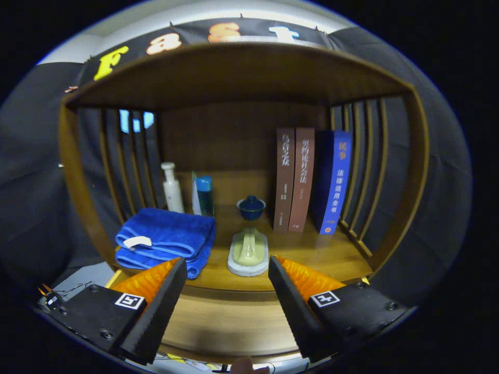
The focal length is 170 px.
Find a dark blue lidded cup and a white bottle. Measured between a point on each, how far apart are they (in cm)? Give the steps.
Dark blue lidded cup: at (250, 207), depth ~ 42.8 cm
White bottle: at (172, 187), depth ~ 41.6 cm
Difference across the image ~ 20.6 cm
Depth difference = 42.8 - 41.6 = 1.2 cm
Straight-line distance = sqrt(difference across the image**2 + depth difference**2) = sqrt(20.6**2 + 1.2**2) = 20.6 cm
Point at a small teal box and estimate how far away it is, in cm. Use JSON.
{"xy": [203, 195], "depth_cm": 41.2}
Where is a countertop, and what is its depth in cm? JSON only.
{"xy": [307, 249], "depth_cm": 31.2}
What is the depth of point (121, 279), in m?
0.257
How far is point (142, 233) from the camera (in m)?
0.291
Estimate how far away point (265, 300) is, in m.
0.257
